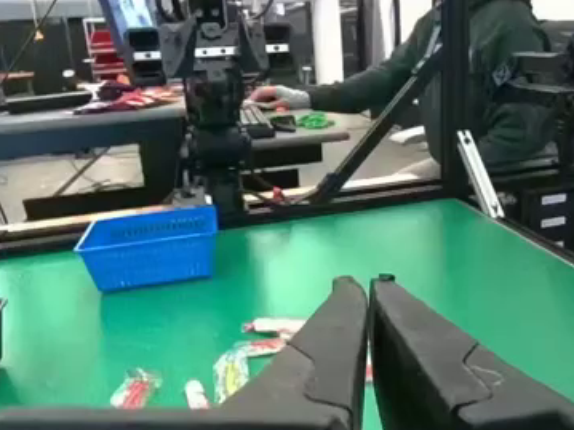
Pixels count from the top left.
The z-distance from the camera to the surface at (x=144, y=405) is 389 mm.
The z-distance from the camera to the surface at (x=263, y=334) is 465 mm.
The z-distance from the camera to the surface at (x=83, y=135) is 1042 mm.
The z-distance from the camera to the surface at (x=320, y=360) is 70 mm.
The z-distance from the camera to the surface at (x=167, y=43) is 548 mm.
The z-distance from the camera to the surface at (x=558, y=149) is 843 mm.
